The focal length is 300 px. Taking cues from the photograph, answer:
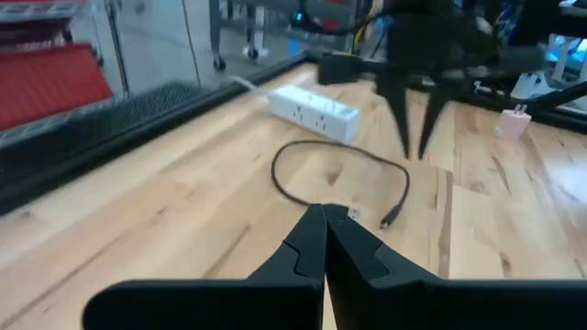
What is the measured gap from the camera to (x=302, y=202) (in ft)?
1.02

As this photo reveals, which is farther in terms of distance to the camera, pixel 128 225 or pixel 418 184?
pixel 418 184

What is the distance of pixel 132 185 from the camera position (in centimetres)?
30.3

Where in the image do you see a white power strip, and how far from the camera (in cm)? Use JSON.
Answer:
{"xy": [312, 108], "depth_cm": 43.8}

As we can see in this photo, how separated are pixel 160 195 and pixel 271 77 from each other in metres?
0.39

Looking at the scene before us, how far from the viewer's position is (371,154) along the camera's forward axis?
407mm

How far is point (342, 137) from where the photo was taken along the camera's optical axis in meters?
0.42

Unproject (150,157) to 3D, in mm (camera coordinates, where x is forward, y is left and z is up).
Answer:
(346, 169, 13)

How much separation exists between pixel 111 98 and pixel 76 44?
213mm

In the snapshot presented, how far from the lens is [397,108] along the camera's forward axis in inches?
10.92

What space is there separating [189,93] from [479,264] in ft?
2.70

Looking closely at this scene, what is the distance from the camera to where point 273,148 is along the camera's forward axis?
1.290ft

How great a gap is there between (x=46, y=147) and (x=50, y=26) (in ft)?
2.21

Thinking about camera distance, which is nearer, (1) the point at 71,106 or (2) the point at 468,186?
(2) the point at 468,186

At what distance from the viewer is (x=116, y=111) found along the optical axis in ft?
2.39

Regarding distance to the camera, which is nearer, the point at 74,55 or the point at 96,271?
the point at 96,271

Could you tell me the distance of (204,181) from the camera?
0.32 meters

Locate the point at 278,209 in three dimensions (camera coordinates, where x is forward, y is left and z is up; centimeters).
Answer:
(30.0, 1.8, -4.1)

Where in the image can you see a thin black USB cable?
[406,179]
